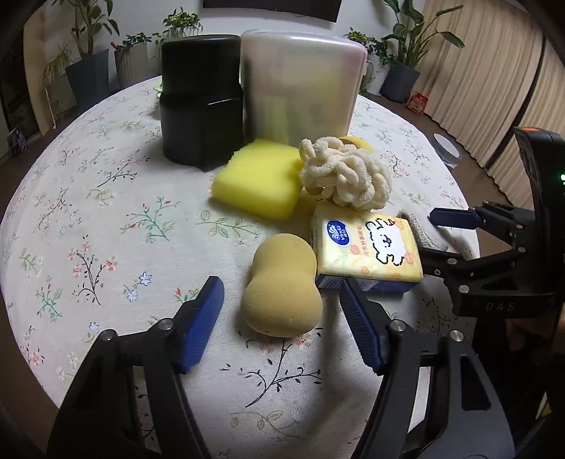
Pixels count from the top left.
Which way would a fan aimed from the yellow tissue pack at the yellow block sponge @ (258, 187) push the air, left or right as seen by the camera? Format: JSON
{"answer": "left"}
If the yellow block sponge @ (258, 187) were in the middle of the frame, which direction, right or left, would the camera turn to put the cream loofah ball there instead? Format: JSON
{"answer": "right"}
